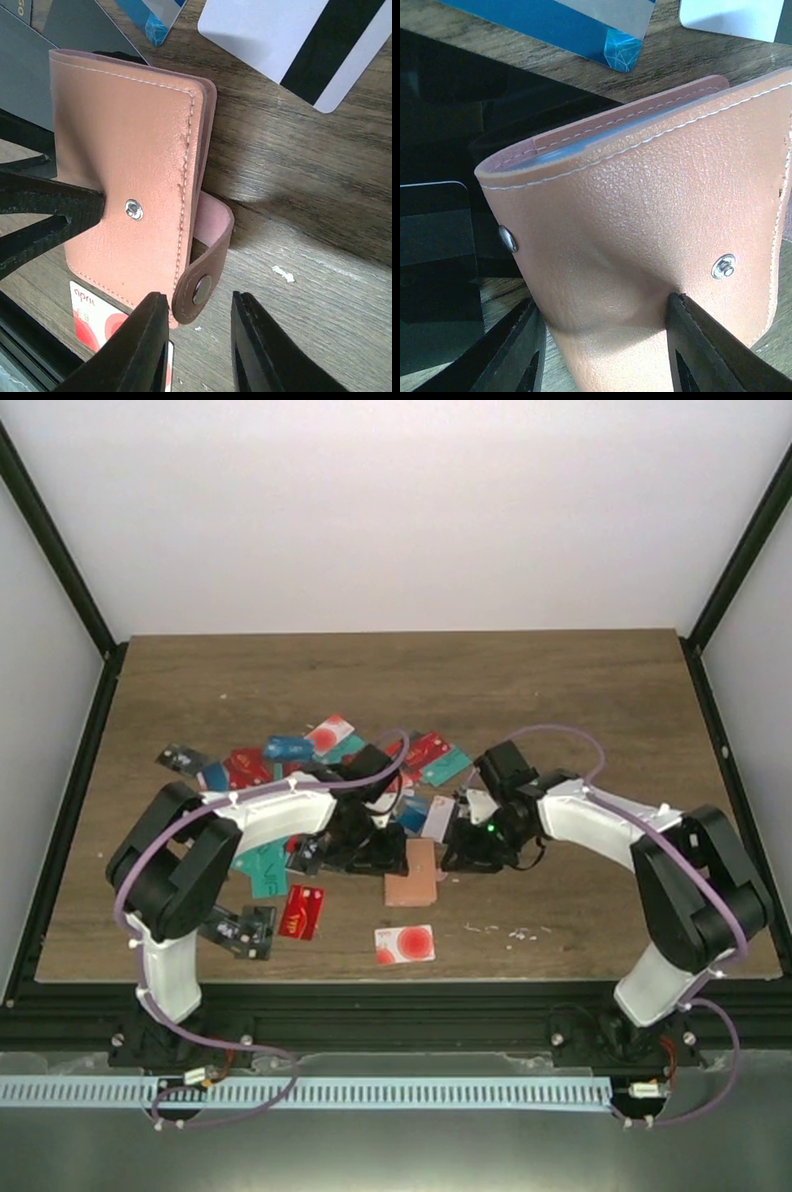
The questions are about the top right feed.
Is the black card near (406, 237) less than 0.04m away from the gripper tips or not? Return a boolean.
False
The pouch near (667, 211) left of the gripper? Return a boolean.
False
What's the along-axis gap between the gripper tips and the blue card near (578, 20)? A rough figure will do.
1cm.
